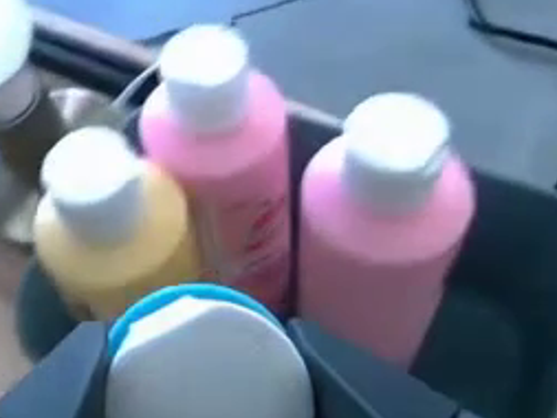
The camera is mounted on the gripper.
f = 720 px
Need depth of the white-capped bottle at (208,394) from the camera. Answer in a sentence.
Relative to the camera, the white-capped bottle at (208,394) sits at a depth of 0.089 m.

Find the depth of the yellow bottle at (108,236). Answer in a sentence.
The camera sees the yellow bottle at (108,236) at a depth of 0.207 m.

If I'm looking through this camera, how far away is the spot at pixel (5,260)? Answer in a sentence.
The distance from the camera to the spot at pixel (5,260) is 0.368 m.

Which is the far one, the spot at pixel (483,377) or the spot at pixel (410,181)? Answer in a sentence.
Looking at the spot at pixel (483,377) and the spot at pixel (410,181), the one further back is the spot at pixel (483,377).

